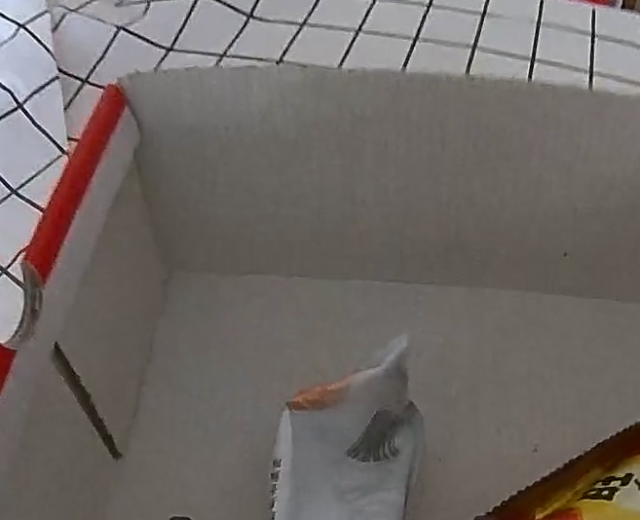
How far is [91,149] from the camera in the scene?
0.240 m

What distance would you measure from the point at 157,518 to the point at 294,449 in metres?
0.074

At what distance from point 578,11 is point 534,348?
0.299 metres

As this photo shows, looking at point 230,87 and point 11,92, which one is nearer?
point 230,87

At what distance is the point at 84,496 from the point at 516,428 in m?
0.165

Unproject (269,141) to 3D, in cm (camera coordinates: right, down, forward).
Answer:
(-1.9, -4.5, 27.6)

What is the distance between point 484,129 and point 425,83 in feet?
0.093

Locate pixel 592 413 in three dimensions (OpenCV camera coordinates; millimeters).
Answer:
(110, 59, 274)

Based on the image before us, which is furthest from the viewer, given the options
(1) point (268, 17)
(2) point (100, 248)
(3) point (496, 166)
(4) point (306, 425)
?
(1) point (268, 17)

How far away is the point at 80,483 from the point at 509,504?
0.467 ft

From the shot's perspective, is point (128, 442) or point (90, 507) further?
point (128, 442)

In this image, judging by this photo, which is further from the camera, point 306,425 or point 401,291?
point 401,291

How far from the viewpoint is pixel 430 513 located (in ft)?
0.824

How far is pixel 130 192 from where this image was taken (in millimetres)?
274

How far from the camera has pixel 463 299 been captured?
1.020 feet

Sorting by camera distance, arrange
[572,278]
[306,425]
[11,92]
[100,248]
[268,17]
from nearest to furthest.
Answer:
[306,425] < [100,248] < [572,278] < [11,92] < [268,17]

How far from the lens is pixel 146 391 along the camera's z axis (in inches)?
11.42

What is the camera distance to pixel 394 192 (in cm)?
28.5

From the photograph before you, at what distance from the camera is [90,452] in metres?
0.241

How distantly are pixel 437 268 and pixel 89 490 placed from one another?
0.550ft

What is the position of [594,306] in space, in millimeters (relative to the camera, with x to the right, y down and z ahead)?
(121, 18, 306)

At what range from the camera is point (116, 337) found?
0.263 m

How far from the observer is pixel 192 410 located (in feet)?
0.931
